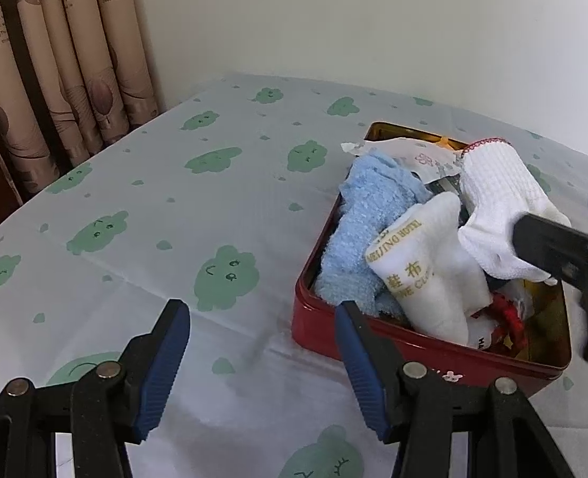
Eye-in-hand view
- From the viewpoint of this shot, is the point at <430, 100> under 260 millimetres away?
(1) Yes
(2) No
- 2
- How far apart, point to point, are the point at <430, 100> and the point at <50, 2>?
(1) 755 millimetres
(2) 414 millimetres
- 1
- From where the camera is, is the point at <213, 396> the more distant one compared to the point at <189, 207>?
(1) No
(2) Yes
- 1
